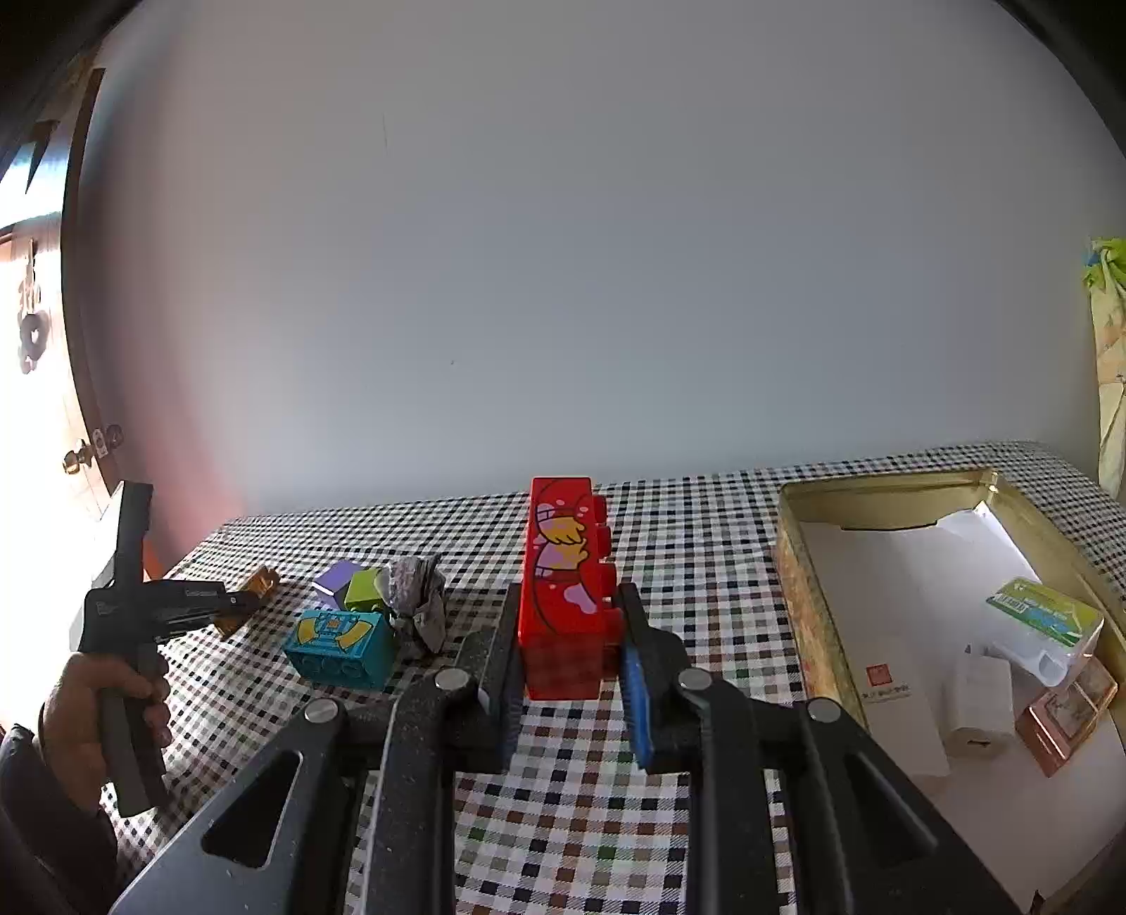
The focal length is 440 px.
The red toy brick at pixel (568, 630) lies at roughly 9.4 cm from the camera.
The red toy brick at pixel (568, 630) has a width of 2.5 cm.
